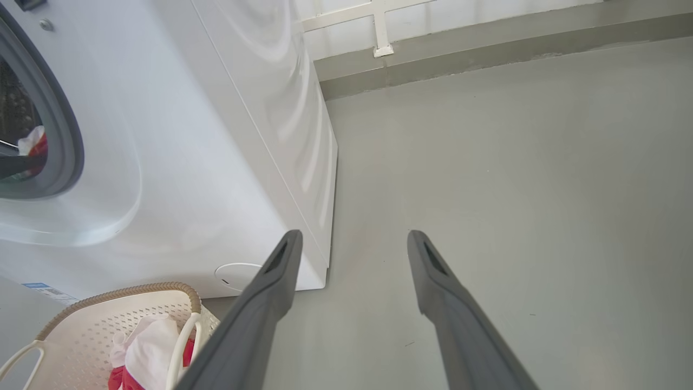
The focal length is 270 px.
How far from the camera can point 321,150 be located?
546 mm

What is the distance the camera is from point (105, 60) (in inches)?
7.15

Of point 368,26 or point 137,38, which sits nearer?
point 137,38

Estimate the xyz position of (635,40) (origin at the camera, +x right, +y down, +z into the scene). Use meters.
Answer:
(0.893, -0.477, 0.755)

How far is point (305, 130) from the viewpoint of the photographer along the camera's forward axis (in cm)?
44.7

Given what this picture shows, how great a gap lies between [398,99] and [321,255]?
2.048ft

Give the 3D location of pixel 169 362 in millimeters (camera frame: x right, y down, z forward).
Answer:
(-245, 232, 357)

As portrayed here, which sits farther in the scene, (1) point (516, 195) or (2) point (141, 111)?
(1) point (516, 195)

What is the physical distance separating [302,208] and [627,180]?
59.1 centimetres

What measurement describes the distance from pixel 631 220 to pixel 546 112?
342 mm

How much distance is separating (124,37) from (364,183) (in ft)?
1.67

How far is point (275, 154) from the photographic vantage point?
1.045 feet

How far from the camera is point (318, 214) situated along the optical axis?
0.47m

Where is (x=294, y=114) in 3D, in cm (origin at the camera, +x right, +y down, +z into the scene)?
(-7.9, -12.4, 40.6)

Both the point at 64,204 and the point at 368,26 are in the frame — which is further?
the point at 368,26

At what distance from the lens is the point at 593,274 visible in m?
0.38

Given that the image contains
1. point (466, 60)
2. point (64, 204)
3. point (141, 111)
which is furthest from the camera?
point (466, 60)

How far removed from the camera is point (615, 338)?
32.0 centimetres

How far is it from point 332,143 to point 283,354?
466mm

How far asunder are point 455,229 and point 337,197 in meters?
0.26

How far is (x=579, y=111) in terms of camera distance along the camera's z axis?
2.044ft

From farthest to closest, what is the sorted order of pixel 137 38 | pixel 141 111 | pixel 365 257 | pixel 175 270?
pixel 365 257
pixel 175 270
pixel 141 111
pixel 137 38

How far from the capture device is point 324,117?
60.5 centimetres
